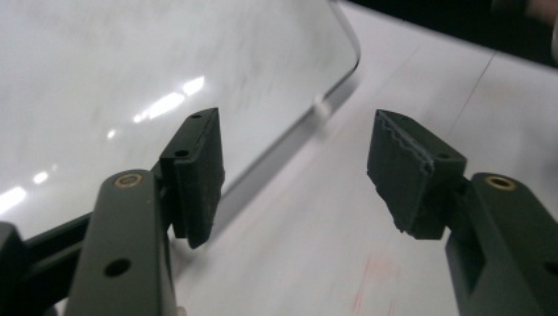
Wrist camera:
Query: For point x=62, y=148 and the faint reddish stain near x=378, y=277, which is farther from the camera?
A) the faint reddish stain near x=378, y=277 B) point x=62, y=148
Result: A) the faint reddish stain near x=378, y=277
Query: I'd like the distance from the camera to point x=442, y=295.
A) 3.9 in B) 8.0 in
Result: B) 8.0 in
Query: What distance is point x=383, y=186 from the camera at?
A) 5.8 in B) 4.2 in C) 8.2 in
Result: B) 4.2 in
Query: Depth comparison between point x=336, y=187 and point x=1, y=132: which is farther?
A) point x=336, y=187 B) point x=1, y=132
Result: A) point x=336, y=187
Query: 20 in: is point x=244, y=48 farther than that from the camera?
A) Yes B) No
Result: B) No
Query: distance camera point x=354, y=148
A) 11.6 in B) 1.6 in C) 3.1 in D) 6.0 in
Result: A) 11.6 in
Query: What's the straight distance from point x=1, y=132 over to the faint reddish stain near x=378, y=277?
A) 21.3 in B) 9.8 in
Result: B) 9.8 in
